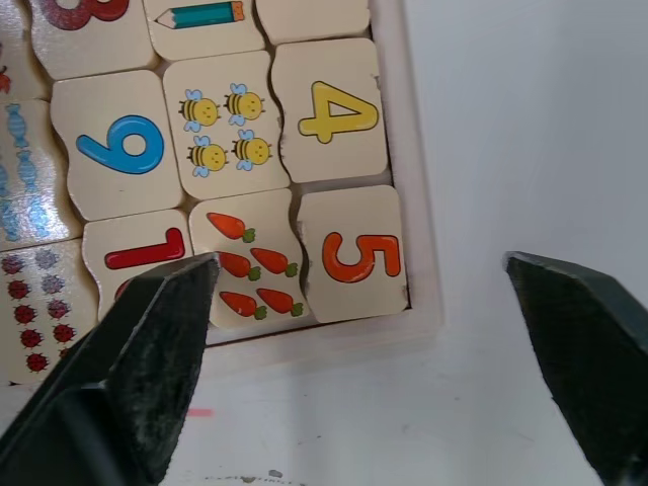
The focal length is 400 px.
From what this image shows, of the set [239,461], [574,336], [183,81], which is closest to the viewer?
[574,336]

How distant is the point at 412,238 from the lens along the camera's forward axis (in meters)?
0.113

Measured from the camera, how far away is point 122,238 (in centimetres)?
10.3

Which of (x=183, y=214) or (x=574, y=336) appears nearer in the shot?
(x=574, y=336)

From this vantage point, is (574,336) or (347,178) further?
(347,178)

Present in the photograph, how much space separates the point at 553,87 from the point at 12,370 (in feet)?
0.556

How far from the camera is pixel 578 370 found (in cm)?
7.3

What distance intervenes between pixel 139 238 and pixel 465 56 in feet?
0.332

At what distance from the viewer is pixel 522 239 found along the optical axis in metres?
0.117

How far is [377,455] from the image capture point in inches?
4.83

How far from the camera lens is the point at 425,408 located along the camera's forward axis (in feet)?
0.401

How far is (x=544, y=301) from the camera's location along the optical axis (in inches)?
3.29

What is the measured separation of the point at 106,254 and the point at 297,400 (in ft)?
0.223

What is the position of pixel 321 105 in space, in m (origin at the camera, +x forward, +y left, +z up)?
(0.103, 0.001, 0.035)

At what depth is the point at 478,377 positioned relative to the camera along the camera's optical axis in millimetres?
122

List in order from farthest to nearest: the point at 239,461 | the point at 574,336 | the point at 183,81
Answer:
the point at 239,461 → the point at 183,81 → the point at 574,336

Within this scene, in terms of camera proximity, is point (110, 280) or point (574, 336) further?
point (110, 280)

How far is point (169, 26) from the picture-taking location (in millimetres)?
97

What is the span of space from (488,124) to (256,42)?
0.067 metres

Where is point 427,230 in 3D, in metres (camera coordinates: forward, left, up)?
(0.114, -0.029, 0.003)

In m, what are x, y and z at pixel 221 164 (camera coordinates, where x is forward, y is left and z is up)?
(0.103, 0.027, 0.020)

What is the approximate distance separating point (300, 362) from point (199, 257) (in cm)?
4.4

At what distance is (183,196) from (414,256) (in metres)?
0.066
